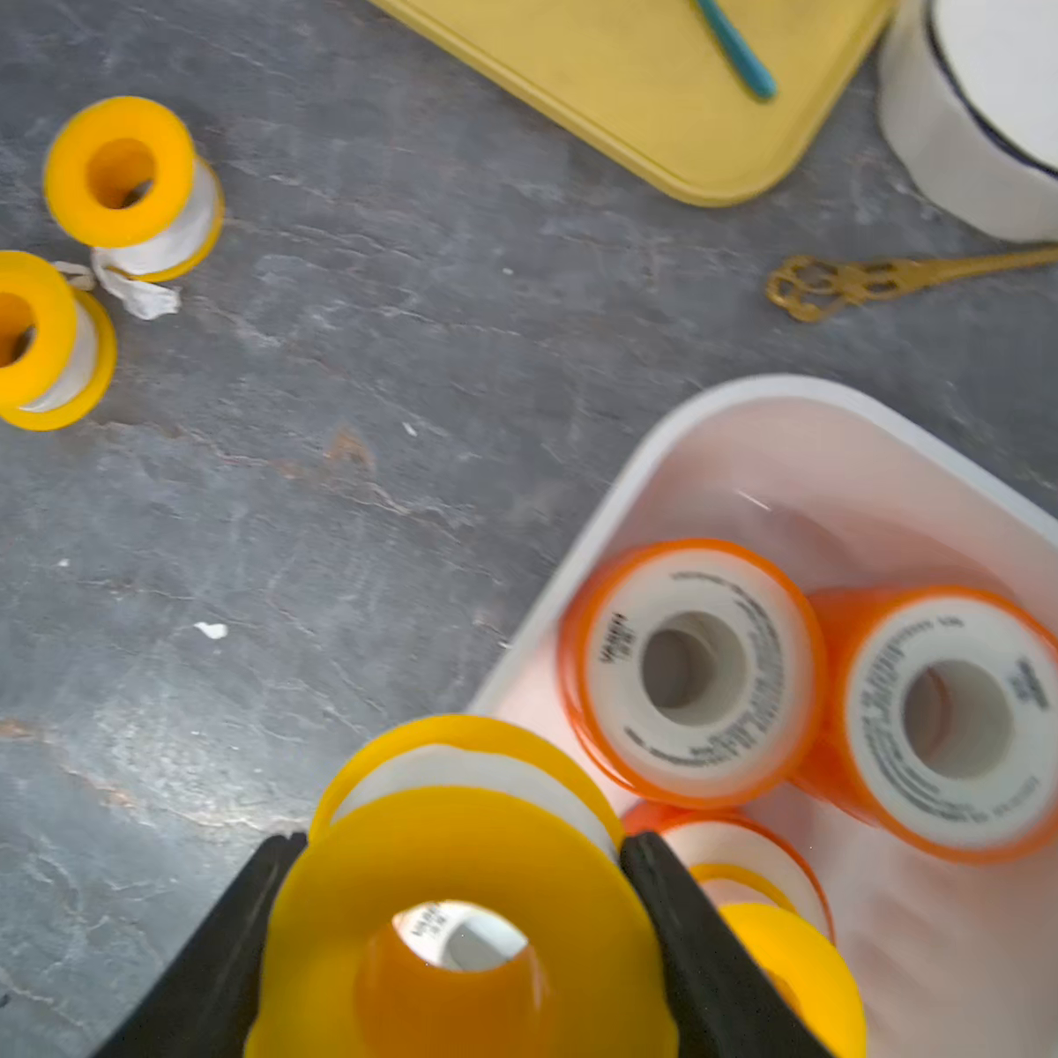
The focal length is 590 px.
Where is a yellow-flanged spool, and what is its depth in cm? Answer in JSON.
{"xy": [134, 192], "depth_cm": 24.3}
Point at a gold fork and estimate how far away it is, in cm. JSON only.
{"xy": [798, 288], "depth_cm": 22.9}
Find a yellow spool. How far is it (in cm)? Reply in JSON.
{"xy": [809, 975], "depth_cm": 15.6}
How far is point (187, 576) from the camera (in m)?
0.230
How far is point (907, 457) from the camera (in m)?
0.163
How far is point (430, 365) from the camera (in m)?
0.236
